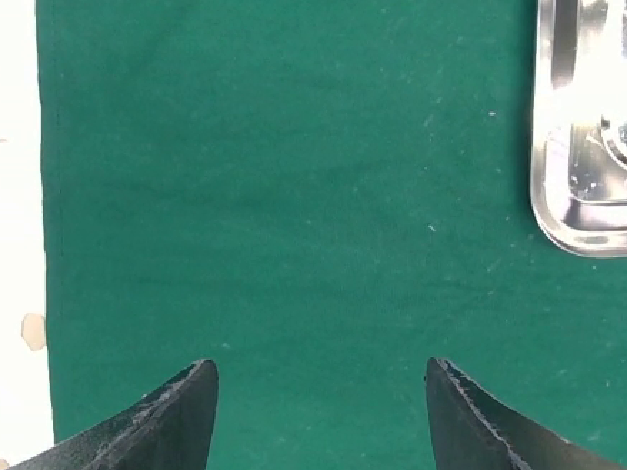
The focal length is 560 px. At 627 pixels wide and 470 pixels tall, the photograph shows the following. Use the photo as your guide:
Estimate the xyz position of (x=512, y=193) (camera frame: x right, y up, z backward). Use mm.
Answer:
(89, 18, -245)

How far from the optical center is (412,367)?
26.4 centimetres

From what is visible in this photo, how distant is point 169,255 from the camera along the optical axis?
9.90 inches

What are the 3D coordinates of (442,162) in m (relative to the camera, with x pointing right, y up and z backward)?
(0.056, 0.031, -0.241)

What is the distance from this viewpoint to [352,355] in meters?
0.263

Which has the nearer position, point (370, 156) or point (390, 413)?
point (370, 156)

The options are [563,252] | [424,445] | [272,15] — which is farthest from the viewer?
[424,445]

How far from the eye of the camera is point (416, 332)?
0.260 metres

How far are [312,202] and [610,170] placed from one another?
13.4 centimetres

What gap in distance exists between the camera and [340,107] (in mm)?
236

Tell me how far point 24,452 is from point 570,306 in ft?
0.909

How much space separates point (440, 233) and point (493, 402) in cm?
14.9

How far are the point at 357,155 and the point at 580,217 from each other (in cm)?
10.5

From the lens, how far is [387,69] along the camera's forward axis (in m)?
0.233

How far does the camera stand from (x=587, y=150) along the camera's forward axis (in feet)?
0.782

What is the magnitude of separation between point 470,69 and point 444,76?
0.037 feet

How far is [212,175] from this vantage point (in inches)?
9.56

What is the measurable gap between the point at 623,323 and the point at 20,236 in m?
0.282

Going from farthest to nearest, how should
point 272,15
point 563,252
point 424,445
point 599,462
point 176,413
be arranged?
point 424,445, point 563,252, point 272,15, point 176,413, point 599,462

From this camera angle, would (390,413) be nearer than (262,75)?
No

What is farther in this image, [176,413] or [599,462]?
[176,413]

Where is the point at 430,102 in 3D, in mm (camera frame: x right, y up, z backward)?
(50, 56, -235)

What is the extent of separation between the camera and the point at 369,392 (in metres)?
0.267
